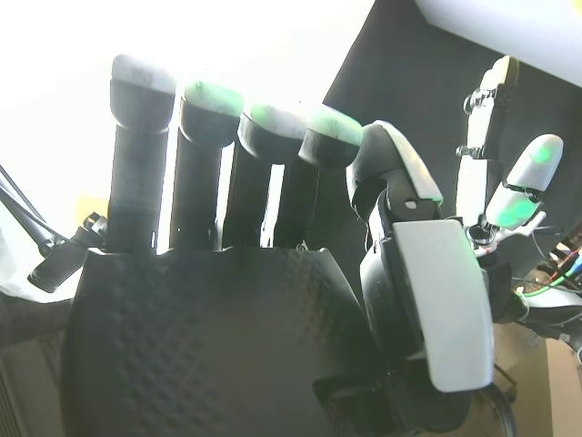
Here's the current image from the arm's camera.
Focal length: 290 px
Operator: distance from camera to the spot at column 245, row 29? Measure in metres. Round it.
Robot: I'd say 0.43 m.
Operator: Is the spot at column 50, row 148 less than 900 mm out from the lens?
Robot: yep
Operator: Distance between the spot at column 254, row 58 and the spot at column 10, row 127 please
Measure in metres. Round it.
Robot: 0.35 m
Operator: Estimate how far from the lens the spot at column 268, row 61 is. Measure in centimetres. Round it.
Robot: 49 cm, roughly.
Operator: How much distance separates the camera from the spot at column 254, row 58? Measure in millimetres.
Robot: About 474 mm.
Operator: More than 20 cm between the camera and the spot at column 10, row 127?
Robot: yep
